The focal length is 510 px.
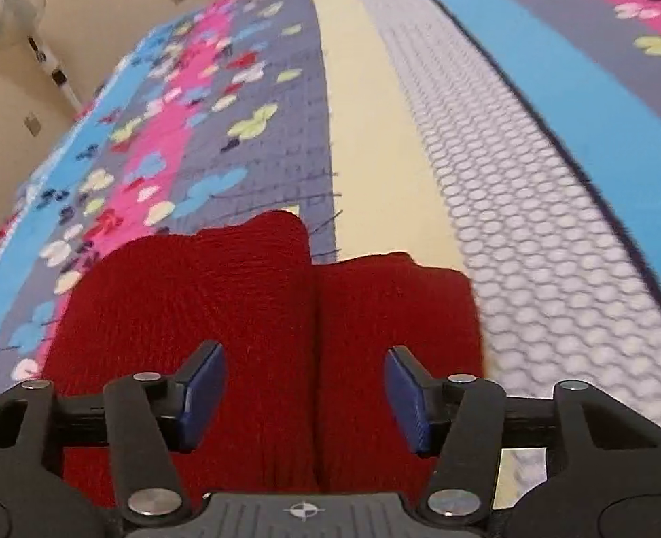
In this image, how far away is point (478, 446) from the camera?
70 mm

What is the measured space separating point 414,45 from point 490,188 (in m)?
0.344

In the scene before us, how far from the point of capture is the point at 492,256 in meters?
0.336

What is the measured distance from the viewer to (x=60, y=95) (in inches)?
77.44

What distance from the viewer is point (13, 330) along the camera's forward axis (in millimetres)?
500

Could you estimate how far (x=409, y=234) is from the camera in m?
0.384

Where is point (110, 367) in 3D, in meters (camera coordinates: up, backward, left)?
(-0.061, -0.282, 0.131)

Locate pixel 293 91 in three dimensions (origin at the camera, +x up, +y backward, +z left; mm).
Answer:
(240, -662, 49)

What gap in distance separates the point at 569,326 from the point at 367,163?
262 millimetres

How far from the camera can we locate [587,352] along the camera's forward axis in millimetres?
259

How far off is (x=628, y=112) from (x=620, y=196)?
0.392 ft

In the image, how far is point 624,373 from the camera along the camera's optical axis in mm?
242

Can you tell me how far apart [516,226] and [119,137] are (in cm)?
71.5

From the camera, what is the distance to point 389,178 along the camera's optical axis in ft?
1.459

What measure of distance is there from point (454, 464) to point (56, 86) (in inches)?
93.49

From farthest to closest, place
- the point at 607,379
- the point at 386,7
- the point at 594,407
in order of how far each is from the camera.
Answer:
1. the point at 386,7
2. the point at 607,379
3. the point at 594,407

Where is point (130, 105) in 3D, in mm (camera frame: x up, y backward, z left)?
(322, -924, 397)

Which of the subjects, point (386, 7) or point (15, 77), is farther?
point (15, 77)

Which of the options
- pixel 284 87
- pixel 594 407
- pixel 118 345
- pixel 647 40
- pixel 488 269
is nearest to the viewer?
pixel 594 407

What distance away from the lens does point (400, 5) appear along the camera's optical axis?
2.554 feet

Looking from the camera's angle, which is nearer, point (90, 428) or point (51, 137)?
point (90, 428)

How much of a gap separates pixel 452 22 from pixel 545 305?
521mm

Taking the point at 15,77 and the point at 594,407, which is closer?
the point at 594,407
